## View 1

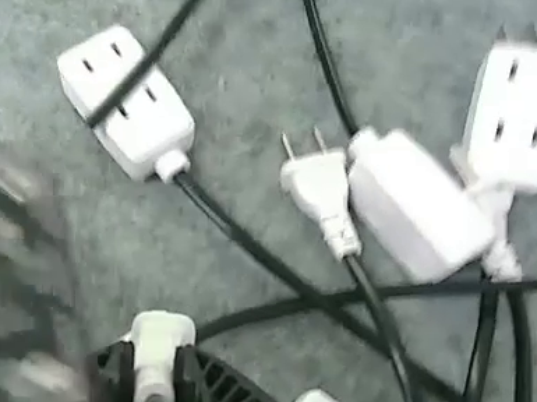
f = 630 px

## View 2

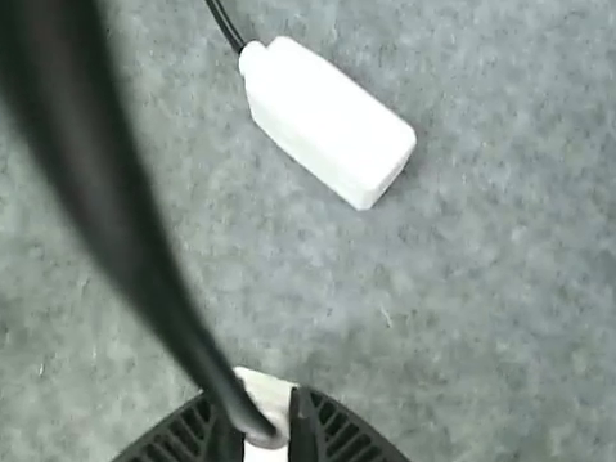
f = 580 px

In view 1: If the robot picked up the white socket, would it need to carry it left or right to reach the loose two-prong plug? Right.
